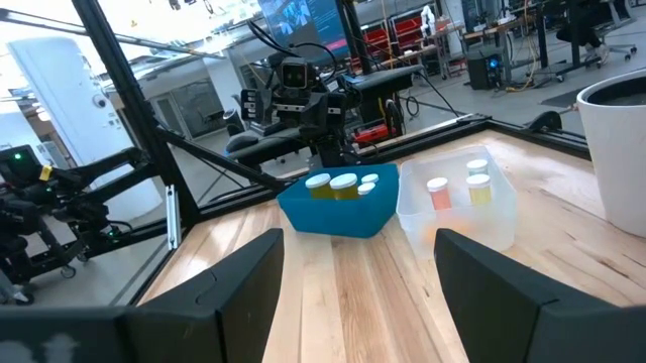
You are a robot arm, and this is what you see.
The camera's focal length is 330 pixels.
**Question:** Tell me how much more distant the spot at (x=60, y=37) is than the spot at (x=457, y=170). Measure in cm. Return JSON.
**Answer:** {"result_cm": 235.4}

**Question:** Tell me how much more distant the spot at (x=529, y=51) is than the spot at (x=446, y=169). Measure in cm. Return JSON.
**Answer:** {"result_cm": 369.5}

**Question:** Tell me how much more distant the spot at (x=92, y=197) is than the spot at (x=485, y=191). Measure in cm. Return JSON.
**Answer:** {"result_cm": 40.3}

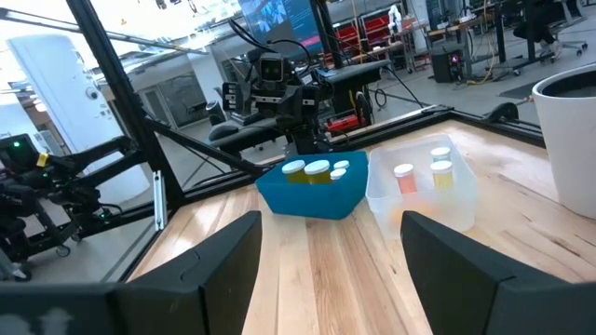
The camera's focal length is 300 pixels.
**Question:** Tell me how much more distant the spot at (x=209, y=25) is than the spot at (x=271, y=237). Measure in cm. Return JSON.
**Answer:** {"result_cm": 388.6}

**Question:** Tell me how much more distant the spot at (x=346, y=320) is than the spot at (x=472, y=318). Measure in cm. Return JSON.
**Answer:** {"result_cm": 22.5}

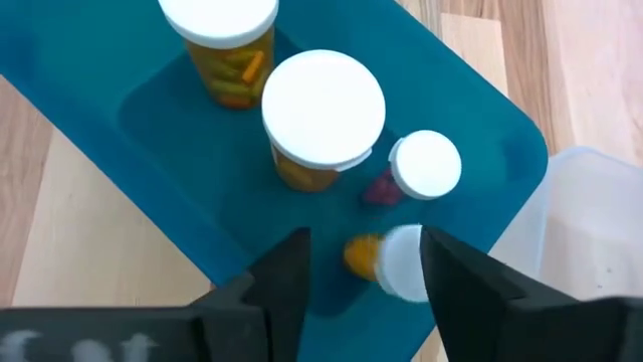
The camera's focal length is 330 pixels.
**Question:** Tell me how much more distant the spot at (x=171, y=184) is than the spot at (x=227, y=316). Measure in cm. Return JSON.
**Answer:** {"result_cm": 11.1}

